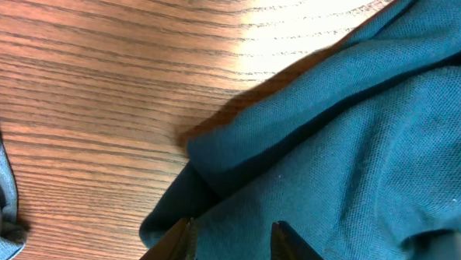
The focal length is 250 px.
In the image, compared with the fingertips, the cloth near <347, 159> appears higher.
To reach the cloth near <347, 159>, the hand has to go right.
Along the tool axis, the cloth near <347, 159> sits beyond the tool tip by 5 cm.
